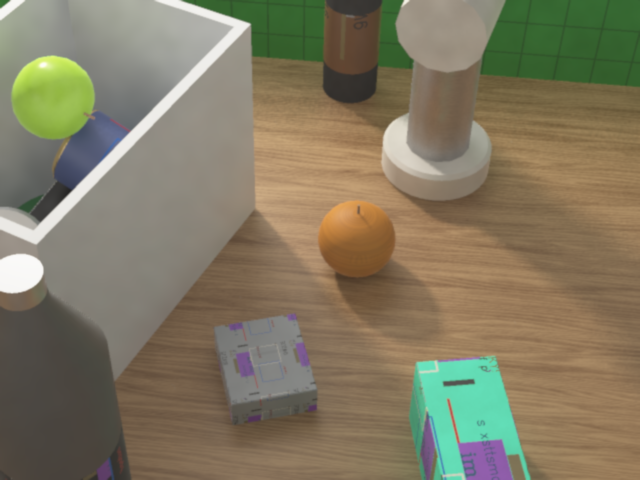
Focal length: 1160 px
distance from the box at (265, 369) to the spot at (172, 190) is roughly 6.7 inches
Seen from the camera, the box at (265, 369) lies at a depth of 38.4 inches.
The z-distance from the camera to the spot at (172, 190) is 38.3 inches.
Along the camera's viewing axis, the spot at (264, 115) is 49.4 inches out.
